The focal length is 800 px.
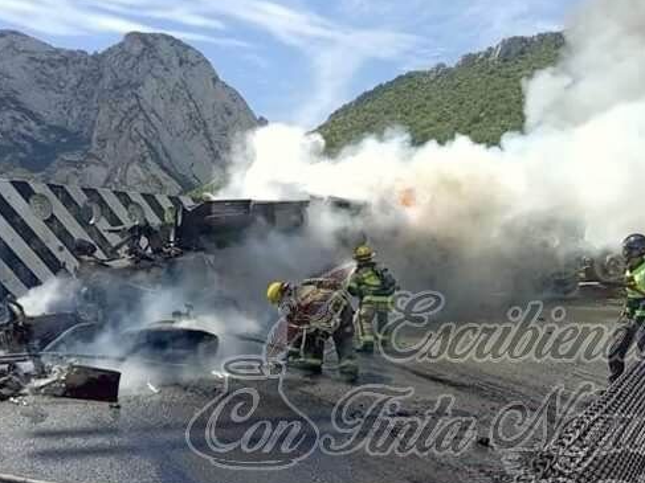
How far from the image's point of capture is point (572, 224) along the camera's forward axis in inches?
627

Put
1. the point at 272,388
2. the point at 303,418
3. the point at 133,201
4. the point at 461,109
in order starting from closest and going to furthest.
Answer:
the point at 303,418 → the point at 272,388 → the point at 133,201 → the point at 461,109

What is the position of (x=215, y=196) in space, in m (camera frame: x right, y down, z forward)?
(-1.70, -0.71, 12.72)

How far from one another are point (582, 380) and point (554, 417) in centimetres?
210

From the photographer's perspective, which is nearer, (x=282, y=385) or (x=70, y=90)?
(x=282, y=385)

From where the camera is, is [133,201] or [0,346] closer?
[0,346]

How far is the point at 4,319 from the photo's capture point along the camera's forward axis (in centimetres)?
838

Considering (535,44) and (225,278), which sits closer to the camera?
(225,278)

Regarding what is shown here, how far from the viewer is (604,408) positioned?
252 centimetres

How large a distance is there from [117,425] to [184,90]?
125 ft

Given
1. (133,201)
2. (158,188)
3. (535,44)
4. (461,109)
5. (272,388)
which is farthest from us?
(535,44)

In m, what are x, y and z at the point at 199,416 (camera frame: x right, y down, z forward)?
(-0.93, 1.33, 6.09)

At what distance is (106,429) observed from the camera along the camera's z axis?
18.3 ft

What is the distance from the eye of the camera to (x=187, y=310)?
9.32 metres

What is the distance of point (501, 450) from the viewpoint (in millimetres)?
5317

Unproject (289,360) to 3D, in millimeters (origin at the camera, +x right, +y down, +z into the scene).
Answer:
(-339, 1221, 8225)

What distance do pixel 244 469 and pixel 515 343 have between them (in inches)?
265

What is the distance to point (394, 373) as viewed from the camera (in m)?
8.19

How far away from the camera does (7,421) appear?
579 cm

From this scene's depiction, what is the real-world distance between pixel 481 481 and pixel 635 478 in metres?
2.13

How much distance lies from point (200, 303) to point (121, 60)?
35230 millimetres

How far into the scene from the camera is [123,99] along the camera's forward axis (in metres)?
40.3

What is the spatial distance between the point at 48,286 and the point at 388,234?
5.57 metres
